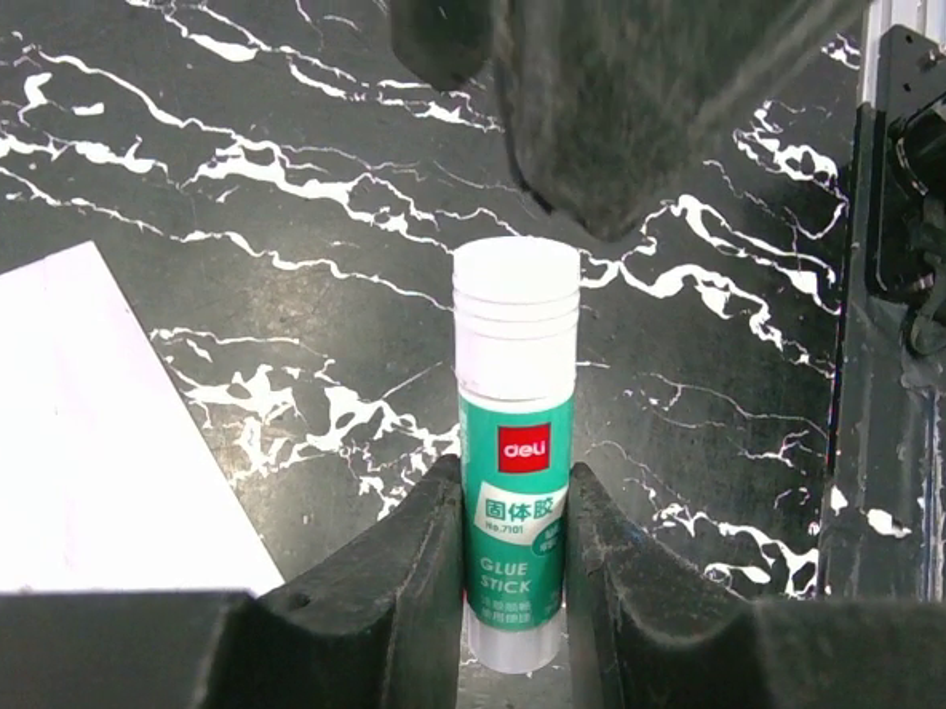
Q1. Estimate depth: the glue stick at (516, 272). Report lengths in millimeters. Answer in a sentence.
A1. I'd say 102mm.

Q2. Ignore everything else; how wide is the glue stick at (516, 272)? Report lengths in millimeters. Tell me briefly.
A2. Maybe 18mm.

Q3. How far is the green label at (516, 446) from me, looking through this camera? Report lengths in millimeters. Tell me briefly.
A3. 112mm or so.

